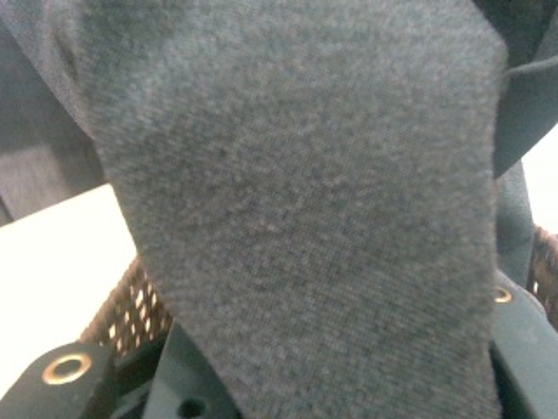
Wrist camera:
Q1. farther from camera: pixel 196,116 than pixel 88,236?
A1. No.

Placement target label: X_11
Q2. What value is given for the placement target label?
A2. X_11

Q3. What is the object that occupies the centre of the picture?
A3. It is a piece of dark grey fabric.

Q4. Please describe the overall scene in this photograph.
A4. A dark grey piece of fabric hangs close to the camera and fills most of the view. Behind it are parts of a brown woven basket and a pale, bright surface. Dark gripper parts with brass-coloured rings are visible at the lower left and lower right.

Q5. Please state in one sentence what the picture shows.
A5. The picture shows a close view of dark grey fabric at a robotic gripper, with a brown woven basket partly visible behind it.

Q6. How much distance separates the camera from pixel 75,297? Reply in plain English.
A6. Pixel 75,297 sits about 386 mm away.

